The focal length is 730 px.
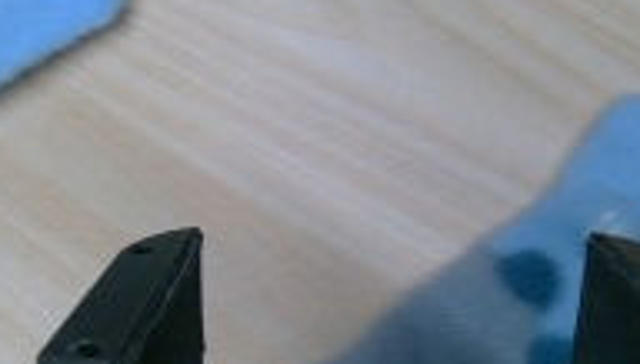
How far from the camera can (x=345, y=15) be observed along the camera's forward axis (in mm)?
186

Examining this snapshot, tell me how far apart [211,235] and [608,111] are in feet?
0.32

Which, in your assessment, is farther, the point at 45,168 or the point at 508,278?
the point at 45,168

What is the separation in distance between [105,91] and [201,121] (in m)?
0.03

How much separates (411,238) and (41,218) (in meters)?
0.09

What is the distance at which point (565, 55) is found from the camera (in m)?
0.17

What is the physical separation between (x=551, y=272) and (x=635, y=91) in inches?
1.93

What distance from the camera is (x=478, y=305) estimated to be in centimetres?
15.5

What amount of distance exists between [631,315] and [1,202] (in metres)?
0.15

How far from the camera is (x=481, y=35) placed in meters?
0.18

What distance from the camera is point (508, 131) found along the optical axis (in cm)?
17.0

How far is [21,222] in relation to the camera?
0.17 m

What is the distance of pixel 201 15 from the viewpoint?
190mm

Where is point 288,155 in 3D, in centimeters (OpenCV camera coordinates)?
(-0.7, -0.6, 17.3)

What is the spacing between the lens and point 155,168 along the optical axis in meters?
0.18

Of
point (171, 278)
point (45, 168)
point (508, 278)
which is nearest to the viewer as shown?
point (171, 278)

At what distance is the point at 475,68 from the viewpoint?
177 mm

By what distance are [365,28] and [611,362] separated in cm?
11.2

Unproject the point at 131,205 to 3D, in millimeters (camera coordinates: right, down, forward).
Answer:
(-45, 6, 173)

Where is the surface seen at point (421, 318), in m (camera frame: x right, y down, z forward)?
(0.022, 0.030, 0.155)

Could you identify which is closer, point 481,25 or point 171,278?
point 171,278

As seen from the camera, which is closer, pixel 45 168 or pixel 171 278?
pixel 171 278

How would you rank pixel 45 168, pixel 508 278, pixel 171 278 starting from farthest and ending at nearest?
pixel 45 168 > pixel 508 278 > pixel 171 278
